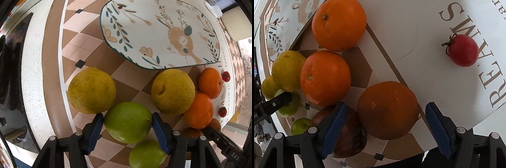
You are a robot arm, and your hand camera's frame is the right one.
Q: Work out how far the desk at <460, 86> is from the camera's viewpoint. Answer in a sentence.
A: It's roughly 0.118 m from the lens.
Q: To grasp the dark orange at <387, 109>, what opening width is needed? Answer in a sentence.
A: My estimate is 0.048 m.
